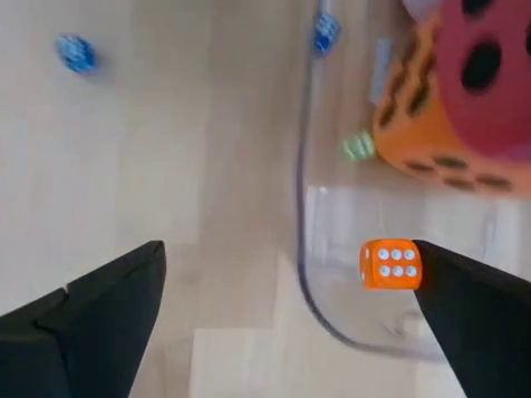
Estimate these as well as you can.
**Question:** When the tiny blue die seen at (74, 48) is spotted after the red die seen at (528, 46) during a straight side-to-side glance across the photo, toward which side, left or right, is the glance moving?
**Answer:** left

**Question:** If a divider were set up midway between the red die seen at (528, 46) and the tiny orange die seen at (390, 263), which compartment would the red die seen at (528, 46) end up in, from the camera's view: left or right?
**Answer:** right

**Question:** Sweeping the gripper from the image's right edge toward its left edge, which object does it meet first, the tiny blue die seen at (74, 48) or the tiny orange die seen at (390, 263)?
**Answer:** the tiny orange die

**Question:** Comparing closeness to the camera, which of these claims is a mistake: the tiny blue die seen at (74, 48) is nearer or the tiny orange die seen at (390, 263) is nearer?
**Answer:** the tiny blue die is nearer

